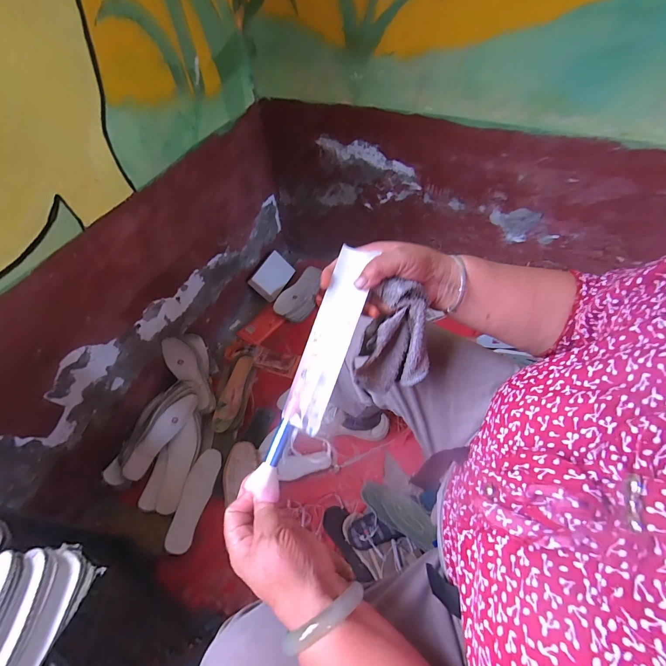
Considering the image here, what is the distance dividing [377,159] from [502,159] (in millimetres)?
303

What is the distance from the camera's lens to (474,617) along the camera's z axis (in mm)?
249

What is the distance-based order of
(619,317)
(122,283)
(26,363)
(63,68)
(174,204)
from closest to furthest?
1. (619,317)
2. (63,68)
3. (26,363)
4. (122,283)
5. (174,204)

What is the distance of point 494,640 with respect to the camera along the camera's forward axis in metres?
0.222

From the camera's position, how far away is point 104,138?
598 millimetres

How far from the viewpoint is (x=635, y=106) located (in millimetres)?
616

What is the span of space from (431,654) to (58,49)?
90.3 cm

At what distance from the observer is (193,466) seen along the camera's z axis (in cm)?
80.1

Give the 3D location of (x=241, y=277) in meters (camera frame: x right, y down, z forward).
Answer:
(-0.302, -0.182, 1.121)

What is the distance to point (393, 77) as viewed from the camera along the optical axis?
0.741m

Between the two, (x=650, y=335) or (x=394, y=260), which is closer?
(x=650, y=335)

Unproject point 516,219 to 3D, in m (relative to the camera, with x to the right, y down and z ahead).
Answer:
(0.468, -0.289, 0.865)

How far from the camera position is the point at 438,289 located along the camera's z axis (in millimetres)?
369

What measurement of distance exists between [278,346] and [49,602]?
0.764m

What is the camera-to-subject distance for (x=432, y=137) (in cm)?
79.8

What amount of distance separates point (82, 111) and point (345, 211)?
67.5 centimetres

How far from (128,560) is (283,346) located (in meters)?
0.595

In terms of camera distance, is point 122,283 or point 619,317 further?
point 122,283

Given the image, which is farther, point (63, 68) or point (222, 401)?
point (222, 401)

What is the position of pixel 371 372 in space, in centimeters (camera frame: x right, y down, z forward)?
(4.6, 4.6, 40.0)

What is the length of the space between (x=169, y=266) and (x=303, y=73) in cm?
58.2

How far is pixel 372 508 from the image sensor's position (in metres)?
0.744

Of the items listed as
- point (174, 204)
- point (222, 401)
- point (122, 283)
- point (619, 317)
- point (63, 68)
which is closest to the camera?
point (619, 317)
